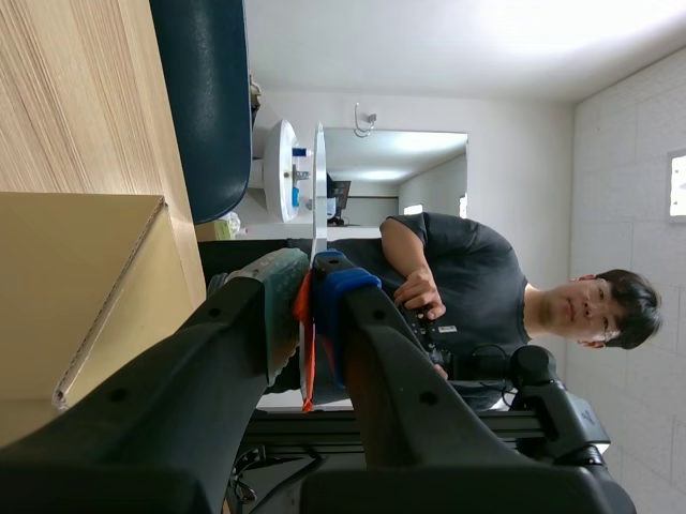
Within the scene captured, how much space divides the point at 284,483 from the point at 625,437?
2067mm

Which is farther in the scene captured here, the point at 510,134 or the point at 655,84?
the point at 510,134

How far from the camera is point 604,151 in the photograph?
2266 millimetres

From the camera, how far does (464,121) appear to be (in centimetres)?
251.1

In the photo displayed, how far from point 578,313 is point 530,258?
164.8cm

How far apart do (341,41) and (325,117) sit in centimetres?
63.0

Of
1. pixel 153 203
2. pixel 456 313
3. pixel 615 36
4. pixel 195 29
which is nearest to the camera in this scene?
pixel 153 203

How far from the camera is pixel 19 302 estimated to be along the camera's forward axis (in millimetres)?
127

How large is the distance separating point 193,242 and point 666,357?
2158 mm

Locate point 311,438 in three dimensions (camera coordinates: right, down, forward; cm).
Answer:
(-7.5, 36.0, 81.6)

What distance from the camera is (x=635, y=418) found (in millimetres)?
2049

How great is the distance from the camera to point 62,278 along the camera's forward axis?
136 mm

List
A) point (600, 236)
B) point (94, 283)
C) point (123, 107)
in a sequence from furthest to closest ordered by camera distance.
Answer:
1. point (600, 236)
2. point (123, 107)
3. point (94, 283)

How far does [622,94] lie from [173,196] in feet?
7.982

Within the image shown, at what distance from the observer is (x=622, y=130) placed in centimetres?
213.5

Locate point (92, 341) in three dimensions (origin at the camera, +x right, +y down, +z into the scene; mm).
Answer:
(-74, 25, 120)

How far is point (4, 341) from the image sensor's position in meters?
0.116

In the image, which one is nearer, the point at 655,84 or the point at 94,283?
the point at 94,283

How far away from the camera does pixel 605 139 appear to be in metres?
2.257

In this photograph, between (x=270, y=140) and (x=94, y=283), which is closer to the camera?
(x=94, y=283)

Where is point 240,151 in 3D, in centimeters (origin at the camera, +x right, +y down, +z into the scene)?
(-14.9, -14.1, 57.4)

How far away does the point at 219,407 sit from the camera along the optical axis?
7.8 centimetres

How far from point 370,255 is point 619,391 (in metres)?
1.907
